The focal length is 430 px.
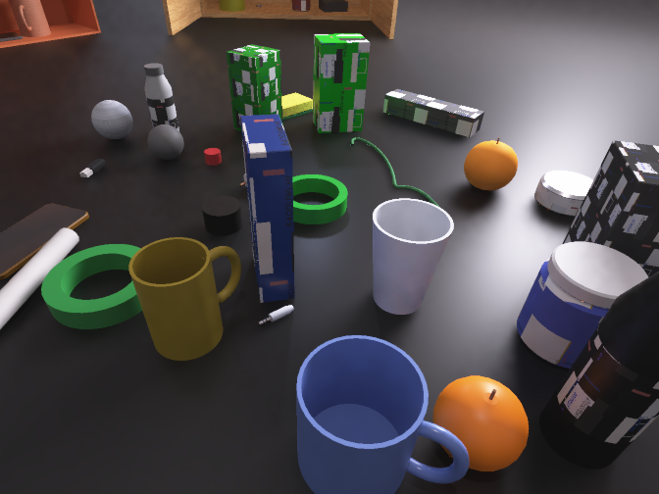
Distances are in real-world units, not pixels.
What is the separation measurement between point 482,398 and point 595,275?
161mm

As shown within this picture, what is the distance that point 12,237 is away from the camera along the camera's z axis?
52.8 centimetres

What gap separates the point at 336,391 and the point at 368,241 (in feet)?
0.827

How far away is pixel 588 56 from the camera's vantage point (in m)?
1.407

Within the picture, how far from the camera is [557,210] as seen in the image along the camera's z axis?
633mm

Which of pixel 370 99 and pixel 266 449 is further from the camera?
pixel 370 99

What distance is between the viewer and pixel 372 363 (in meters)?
0.331

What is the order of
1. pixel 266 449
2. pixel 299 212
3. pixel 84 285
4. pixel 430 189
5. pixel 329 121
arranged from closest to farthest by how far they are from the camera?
pixel 266 449 → pixel 84 285 → pixel 299 212 → pixel 430 189 → pixel 329 121

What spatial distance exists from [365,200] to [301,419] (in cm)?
42.2

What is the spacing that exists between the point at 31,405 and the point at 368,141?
0.647m

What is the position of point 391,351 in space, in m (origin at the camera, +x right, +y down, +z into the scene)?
(0.046, 0.077, 0.313)

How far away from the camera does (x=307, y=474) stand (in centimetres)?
30.7

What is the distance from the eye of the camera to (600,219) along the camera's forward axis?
1.452 ft

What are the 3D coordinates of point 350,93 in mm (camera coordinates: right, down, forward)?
(39, -284, 806)

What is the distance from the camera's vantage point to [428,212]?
44.8 centimetres

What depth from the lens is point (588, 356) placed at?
0.304m

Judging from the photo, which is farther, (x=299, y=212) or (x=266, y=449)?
(x=299, y=212)
